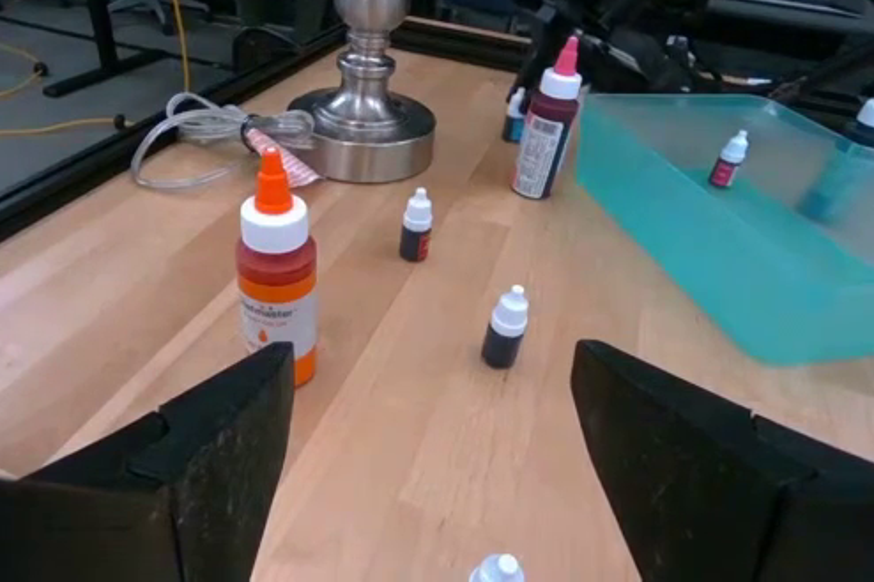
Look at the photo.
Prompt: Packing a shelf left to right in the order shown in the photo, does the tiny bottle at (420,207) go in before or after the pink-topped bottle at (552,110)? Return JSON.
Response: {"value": "before"}

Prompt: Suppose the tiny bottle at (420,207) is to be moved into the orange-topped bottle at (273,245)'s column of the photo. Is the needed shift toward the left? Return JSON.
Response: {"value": "yes"}

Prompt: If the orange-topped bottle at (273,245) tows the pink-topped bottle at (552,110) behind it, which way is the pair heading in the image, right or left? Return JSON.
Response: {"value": "left"}

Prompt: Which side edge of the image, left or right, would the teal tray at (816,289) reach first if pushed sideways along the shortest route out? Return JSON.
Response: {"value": "right"}

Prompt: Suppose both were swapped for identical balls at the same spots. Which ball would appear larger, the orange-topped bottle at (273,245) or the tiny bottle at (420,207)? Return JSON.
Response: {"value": "the orange-topped bottle"}

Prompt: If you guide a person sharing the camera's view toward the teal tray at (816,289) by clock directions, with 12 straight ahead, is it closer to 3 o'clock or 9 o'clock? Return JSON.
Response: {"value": "3 o'clock"}

